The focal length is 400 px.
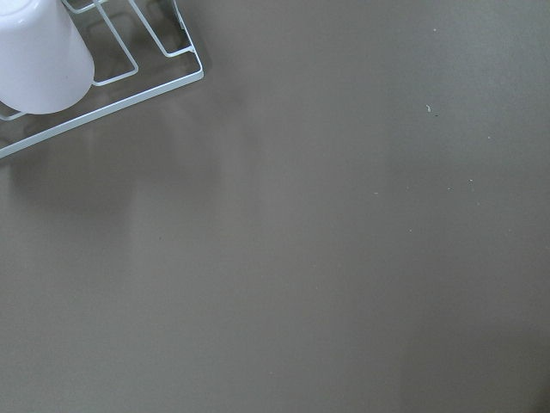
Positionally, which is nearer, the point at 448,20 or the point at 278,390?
the point at 278,390

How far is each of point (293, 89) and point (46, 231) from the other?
10.68 inches

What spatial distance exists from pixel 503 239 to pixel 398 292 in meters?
0.121

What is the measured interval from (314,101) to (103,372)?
32.3 centimetres

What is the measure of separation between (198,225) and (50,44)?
188 mm

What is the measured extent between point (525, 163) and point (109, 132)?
0.418 m

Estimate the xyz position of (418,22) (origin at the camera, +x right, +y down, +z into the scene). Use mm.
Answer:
(150, -195, 418)

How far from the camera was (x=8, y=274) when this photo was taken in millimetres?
363

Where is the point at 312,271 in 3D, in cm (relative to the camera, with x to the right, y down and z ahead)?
(3.5, 6.0, 38.2)

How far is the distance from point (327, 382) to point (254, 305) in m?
0.098

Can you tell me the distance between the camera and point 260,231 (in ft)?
1.256

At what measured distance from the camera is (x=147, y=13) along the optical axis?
1.303ft

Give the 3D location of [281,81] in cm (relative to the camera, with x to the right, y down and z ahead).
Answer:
(0.6, -12.8, 40.1)

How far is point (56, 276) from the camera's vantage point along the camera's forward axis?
0.366 metres

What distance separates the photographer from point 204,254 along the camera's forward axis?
37.7 cm

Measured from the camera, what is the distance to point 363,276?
1.262ft

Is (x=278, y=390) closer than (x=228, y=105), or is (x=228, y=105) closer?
(x=278, y=390)

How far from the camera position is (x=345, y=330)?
1.240 ft

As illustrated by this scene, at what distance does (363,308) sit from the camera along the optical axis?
0.381 metres

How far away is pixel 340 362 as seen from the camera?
0.374 m
